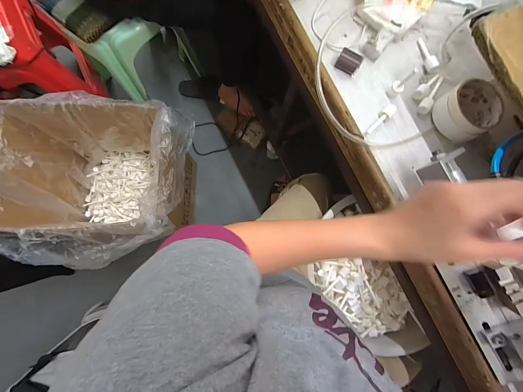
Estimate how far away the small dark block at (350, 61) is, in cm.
43.2
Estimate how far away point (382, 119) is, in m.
0.415
